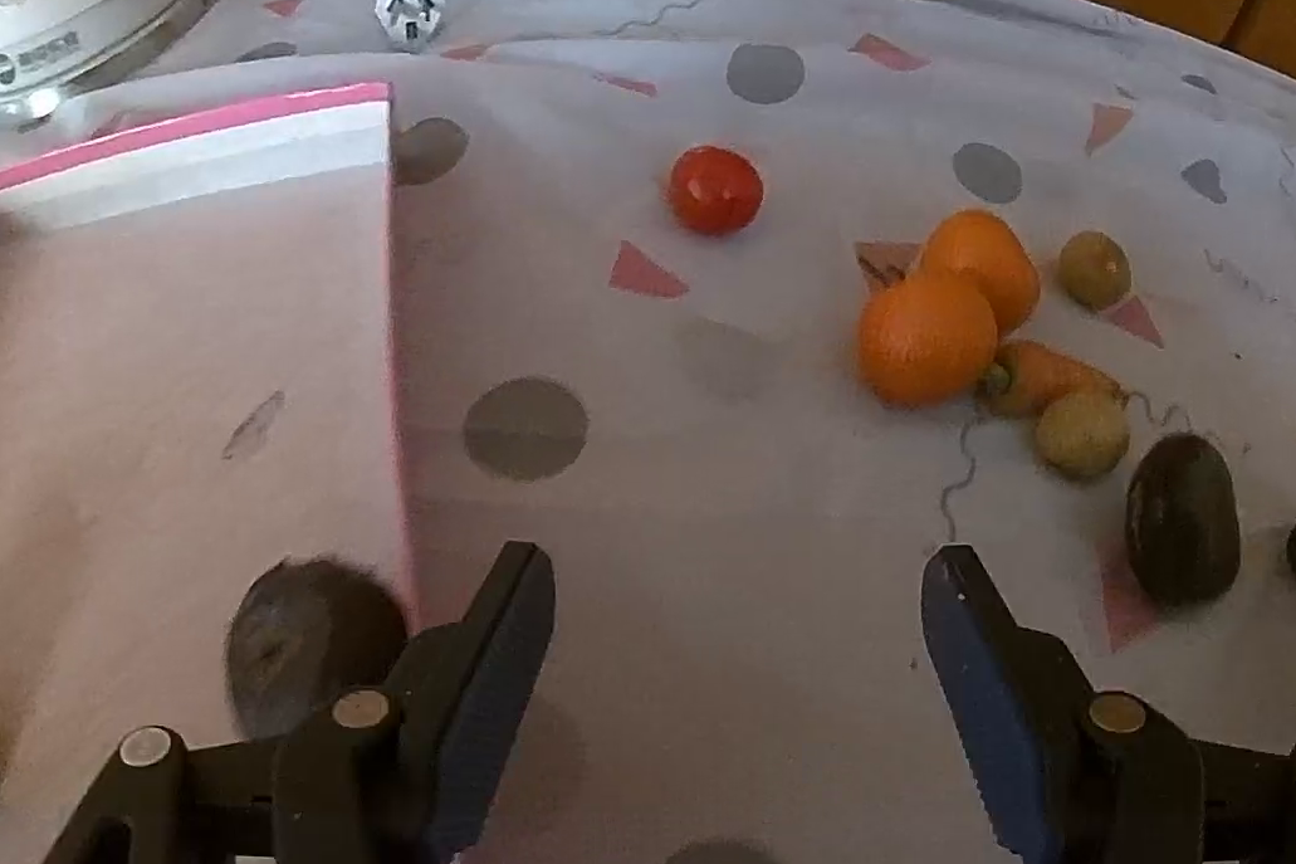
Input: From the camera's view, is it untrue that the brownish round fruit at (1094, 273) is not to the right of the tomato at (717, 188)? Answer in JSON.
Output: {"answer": "yes"}
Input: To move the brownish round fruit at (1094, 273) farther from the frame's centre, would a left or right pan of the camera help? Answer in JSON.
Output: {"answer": "left"}
